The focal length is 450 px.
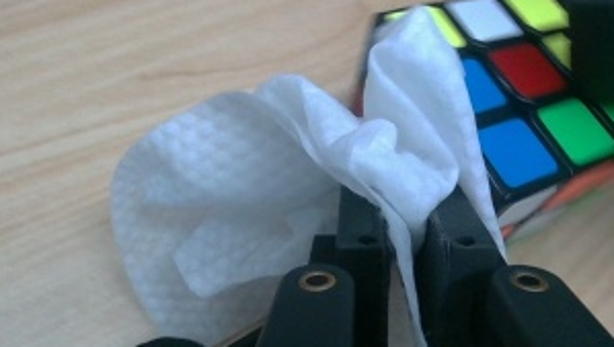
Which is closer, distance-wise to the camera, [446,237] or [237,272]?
[446,237]

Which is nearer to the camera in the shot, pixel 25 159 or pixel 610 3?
pixel 610 3

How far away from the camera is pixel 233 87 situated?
0.539 feet

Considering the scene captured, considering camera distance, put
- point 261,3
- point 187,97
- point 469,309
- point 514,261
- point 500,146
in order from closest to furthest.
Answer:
1. point 469,309
2. point 500,146
3. point 514,261
4. point 187,97
5. point 261,3

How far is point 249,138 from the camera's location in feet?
0.31

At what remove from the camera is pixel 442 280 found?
2.83 inches

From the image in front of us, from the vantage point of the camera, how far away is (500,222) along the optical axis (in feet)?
0.32

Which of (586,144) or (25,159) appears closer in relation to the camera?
(586,144)

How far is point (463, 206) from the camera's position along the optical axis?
8.2cm

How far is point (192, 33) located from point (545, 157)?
0.14 meters

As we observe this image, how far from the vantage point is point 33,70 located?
0.16 m

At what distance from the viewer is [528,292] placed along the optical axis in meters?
0.06

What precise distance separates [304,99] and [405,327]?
4.7 cm

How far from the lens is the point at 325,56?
0.582 ft

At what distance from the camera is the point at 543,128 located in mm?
100

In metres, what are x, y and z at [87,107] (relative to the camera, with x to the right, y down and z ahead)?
(-0.070, -0.021, 0.154)

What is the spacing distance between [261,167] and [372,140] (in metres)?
0.03

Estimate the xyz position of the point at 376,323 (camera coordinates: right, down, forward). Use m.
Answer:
(0.012, 0.026, 0.075)

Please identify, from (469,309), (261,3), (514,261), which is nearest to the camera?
(469,309)

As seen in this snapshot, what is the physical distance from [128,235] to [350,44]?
11.7 centimetres

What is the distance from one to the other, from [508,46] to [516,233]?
5.4 cm

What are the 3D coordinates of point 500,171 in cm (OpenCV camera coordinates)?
(3.8, 0.0, 8.5)

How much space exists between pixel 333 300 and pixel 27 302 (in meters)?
0.09
